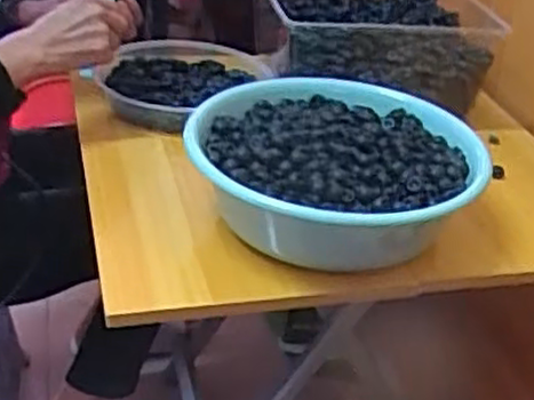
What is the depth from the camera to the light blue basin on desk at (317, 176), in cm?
81.8
